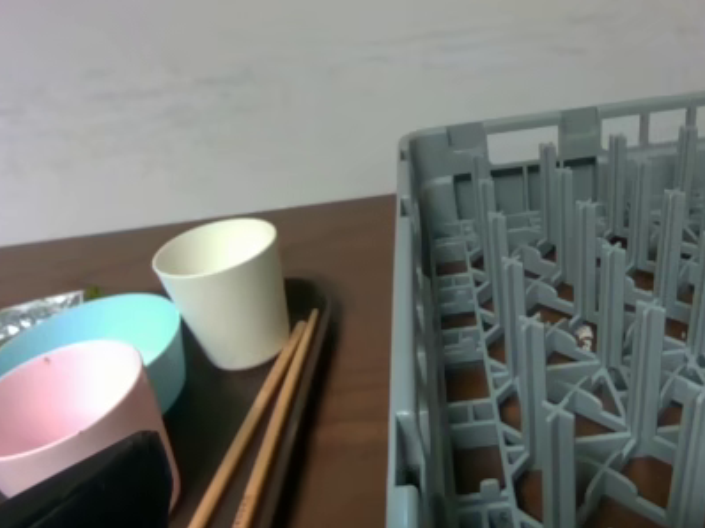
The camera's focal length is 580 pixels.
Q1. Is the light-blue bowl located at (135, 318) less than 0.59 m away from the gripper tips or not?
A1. Yes

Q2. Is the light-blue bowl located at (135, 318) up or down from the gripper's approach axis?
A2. Down

